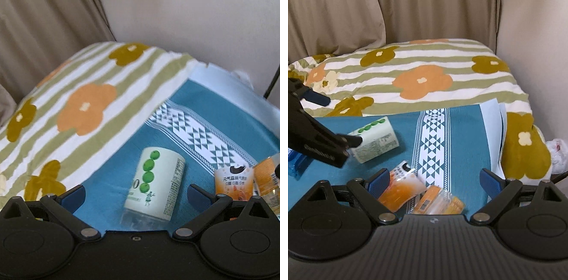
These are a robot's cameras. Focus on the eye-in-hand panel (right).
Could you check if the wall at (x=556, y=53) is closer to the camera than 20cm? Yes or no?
No
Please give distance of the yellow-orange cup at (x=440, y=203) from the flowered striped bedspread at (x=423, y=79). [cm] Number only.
66.8
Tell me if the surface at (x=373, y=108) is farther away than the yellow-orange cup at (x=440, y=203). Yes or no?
Yes
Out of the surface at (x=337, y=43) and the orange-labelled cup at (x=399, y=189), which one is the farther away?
surface at (x=337, y=43)
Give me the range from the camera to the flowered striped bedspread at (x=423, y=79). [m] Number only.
0.744
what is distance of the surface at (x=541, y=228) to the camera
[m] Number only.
0.042
